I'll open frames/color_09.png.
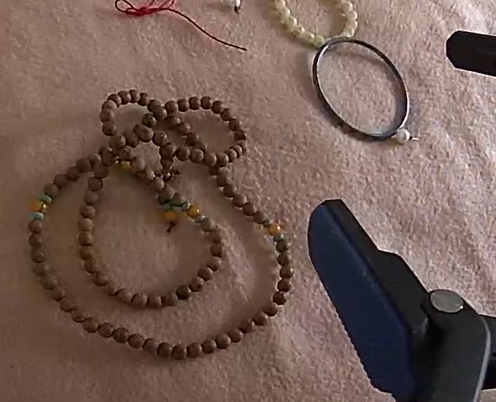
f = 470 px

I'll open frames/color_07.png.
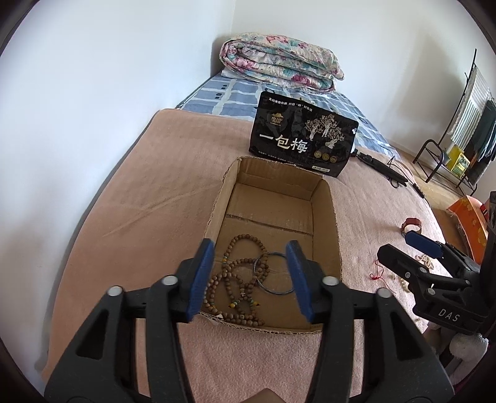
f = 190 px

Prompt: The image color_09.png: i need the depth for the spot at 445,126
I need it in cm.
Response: 29.2 centimetres, roughly.

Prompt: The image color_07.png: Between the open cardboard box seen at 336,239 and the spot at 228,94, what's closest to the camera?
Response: Should be the open cardboard box seen at 336,239.

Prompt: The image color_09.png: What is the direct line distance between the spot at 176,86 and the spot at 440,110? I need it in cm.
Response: Best guess: 17.7 centimetres.

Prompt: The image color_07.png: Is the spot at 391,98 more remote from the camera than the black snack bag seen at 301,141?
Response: yes

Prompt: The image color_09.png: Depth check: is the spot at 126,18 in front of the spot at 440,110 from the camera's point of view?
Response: yes

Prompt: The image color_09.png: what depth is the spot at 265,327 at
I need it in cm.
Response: The spot at 265,327 sits about 21.0 centimetres away.

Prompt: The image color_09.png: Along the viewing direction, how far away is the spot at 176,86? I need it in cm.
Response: About 23.8 centimetres from the camera.

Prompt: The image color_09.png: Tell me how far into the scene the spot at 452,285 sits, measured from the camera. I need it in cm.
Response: The camera is 25.0 centimetres from the spot at 452,285.

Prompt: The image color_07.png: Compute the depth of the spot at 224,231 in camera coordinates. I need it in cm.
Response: The spot at 224,231 sits about 29.2 centimetres away.

